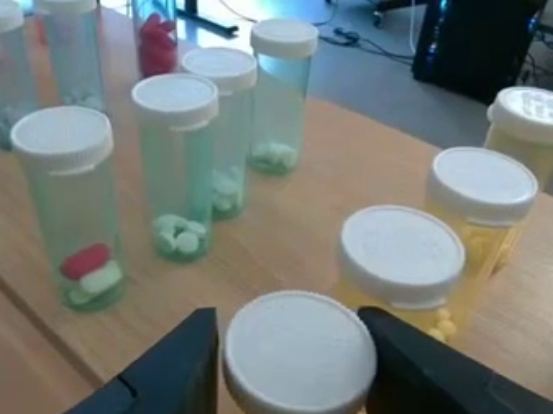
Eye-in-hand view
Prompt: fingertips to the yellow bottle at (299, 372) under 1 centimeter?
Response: no

